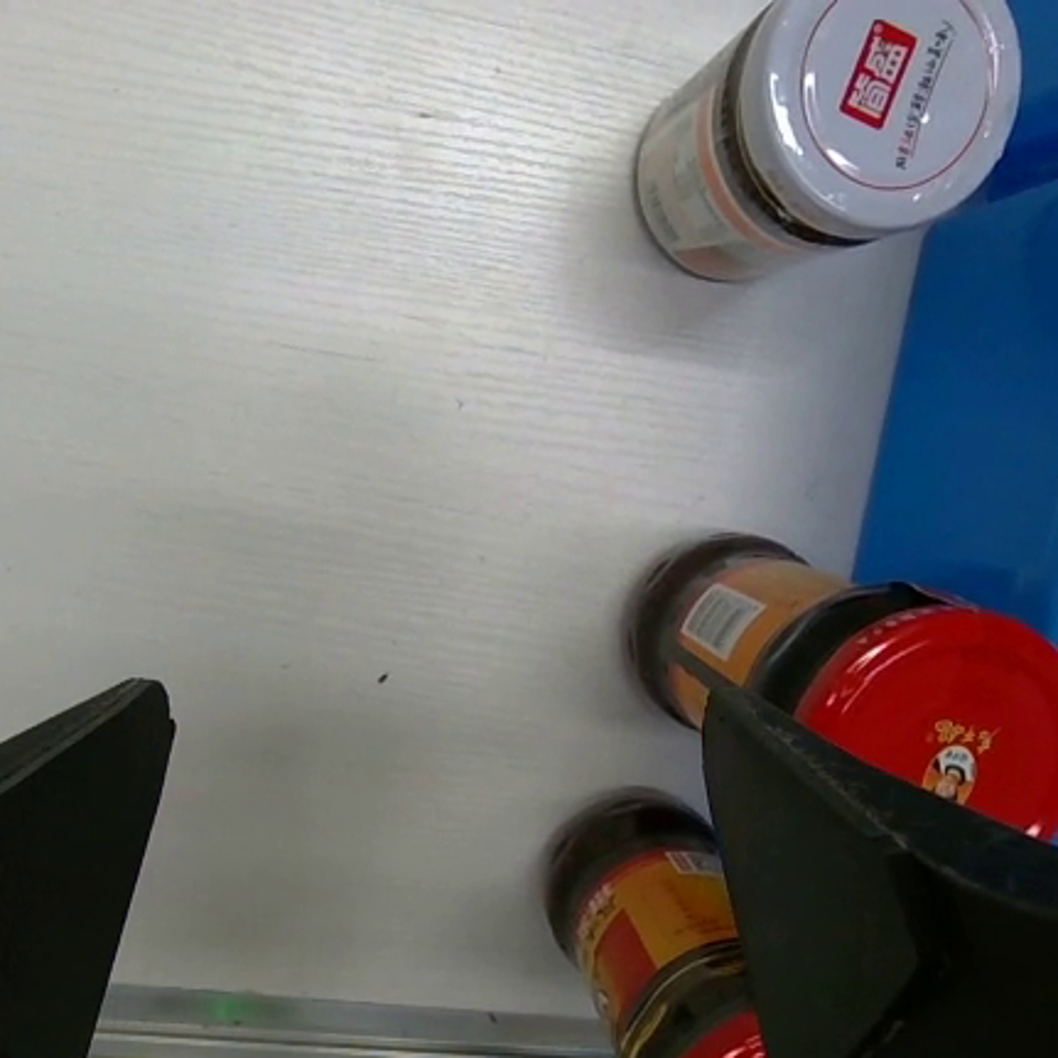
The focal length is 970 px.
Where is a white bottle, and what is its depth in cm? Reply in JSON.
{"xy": [845, 123], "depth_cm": 21.0}
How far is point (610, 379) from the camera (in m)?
0.309
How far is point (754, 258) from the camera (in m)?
0.263
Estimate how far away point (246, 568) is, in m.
0.308
